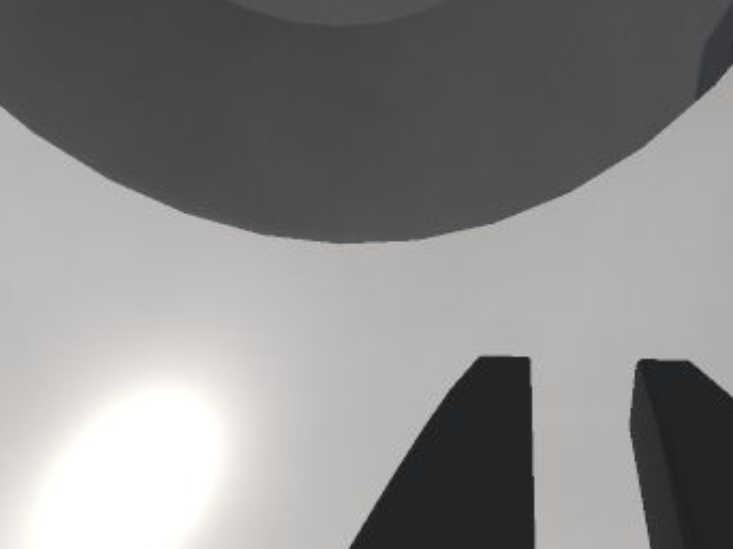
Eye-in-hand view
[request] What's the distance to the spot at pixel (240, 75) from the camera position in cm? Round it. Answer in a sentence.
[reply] The estimated depth of the spot at pixel (240, 75) from the camera is 14 cm.
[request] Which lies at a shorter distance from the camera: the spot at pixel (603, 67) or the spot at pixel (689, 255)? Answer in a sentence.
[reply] In this photo, of the spot at pixel (603, 67) and the spot at pixel (689, 255), the one closer to the camera is the spot at pixel (603, 67).
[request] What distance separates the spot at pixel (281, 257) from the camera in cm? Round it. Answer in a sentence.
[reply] Seen from the camera, the spot at pixel (281, 257) lies at a depth of 16 cm.
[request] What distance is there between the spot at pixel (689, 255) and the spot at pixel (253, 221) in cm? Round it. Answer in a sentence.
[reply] The distance from the spot at pixel (689, 255) to the spot at pixel (253, 221) is 8 cm.
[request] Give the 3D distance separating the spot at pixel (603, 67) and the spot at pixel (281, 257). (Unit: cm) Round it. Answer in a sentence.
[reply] The 3D distance between the spot at pixel (603, 67) and the spot at pixel (281, 257) comes to 8 cm.
